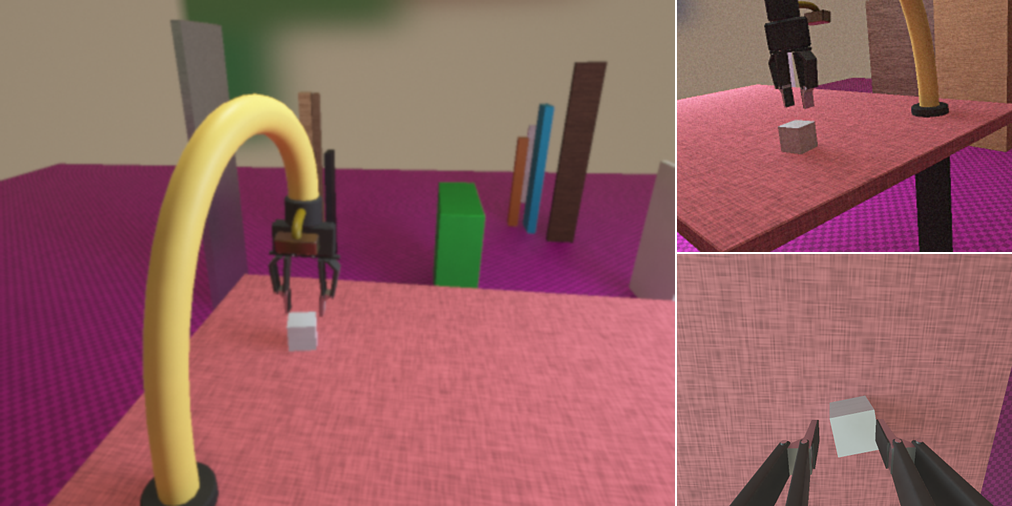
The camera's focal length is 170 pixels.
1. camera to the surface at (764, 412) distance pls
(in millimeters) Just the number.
241
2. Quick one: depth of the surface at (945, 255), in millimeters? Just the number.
218
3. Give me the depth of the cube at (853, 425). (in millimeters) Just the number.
200
